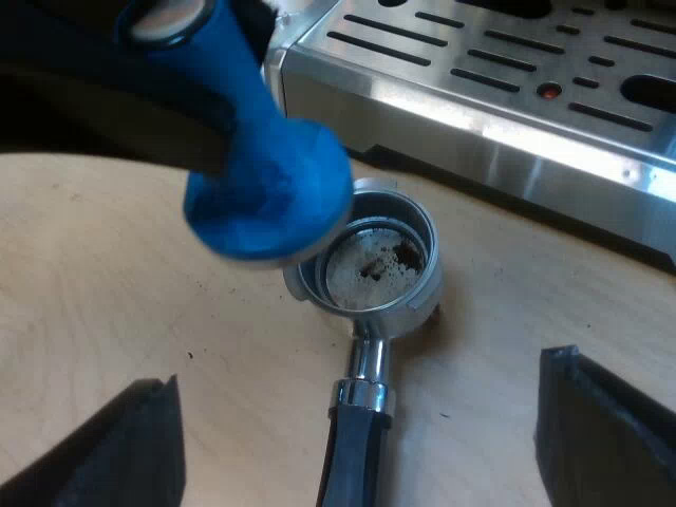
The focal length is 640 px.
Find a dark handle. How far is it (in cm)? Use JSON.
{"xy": [357, 433], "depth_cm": 24.6}
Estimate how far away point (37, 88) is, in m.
0.137
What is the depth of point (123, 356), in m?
0.331
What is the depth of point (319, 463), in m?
0.278
